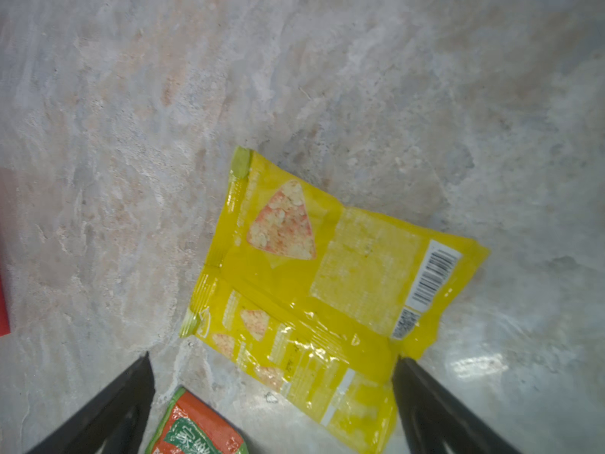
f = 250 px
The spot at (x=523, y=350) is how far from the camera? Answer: Around 14.0 centimeters
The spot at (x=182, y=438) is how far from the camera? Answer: Around 19.2 centimeters
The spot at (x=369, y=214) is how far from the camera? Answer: Around 13.4 centimeters
